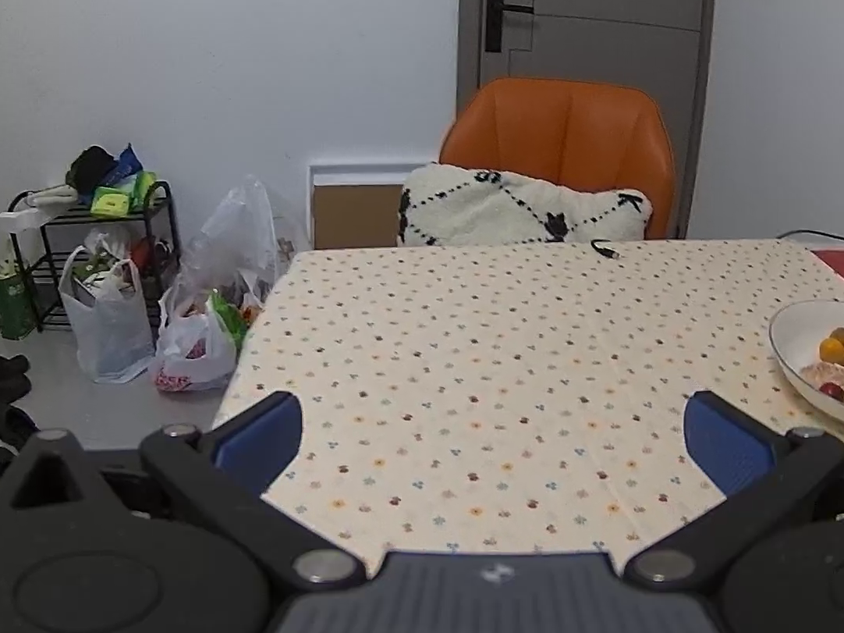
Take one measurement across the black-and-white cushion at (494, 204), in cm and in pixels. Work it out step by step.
Actual size ≈ 48.1 cm
Edges: (400, 204), (650, 204)
Size in the image = 650 − 400 = 250 px
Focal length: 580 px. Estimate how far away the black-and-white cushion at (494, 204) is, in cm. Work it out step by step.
Depth = focal length × actual size ÷ size in the image = 580 × 48.1 ÷ 250 = 111.6 cm
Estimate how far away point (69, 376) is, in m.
1.555
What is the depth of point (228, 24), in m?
1.644
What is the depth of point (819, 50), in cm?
131.8
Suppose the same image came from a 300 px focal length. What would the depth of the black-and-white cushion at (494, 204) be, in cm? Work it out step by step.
Depth = focal length × actual size ÷ size in the image = 300 × 48.1 ÷ 250 = 57.7 cm
